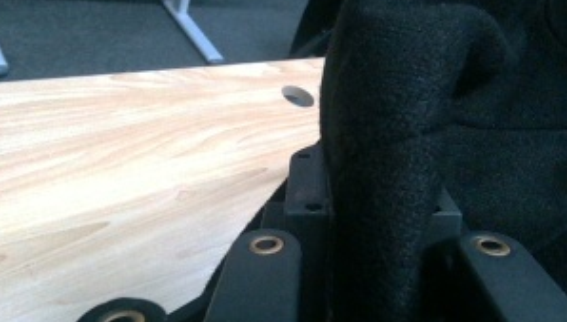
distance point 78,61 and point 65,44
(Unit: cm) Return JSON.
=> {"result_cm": 10.0}
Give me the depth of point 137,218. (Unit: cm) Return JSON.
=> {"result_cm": 36.3}
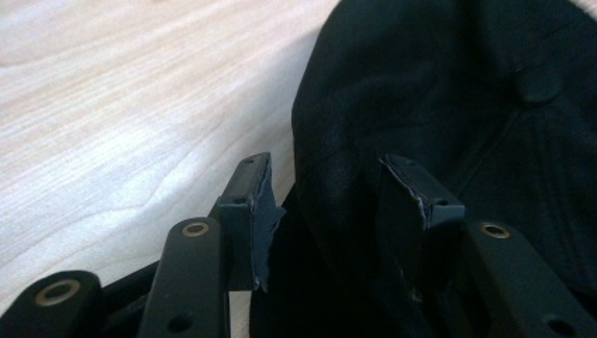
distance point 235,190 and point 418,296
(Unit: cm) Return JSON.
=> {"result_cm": 5.6}
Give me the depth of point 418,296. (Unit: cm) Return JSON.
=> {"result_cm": 8.0}
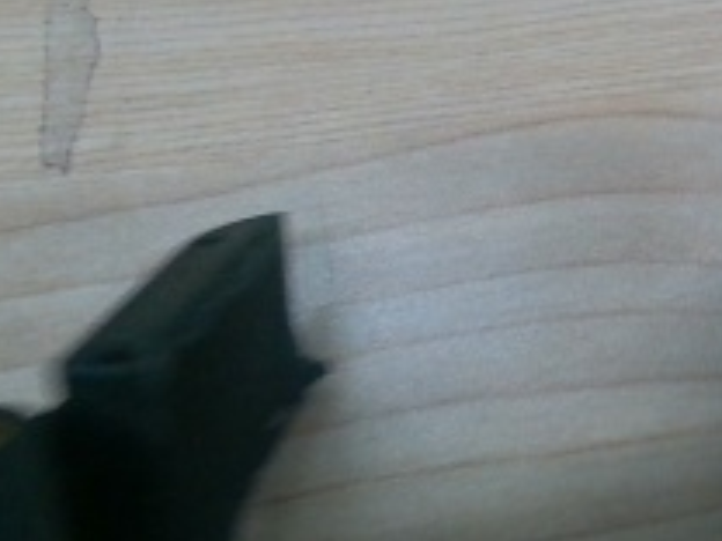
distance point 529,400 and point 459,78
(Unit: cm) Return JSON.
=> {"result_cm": 5.4}
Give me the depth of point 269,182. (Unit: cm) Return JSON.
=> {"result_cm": 12.0}
